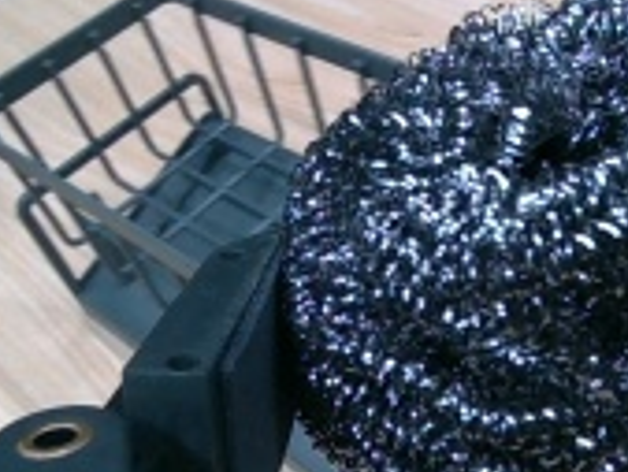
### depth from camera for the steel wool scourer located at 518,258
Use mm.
Its depth is about 72 mm.

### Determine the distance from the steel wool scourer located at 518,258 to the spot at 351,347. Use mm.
I'd say 20 mm.

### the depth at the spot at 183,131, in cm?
Close to 41.6 cm.

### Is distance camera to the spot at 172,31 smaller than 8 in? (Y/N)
N

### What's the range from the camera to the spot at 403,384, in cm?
It's roughly 7.9 cm from the lens.

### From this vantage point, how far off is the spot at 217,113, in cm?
35.2 cm, roughly.

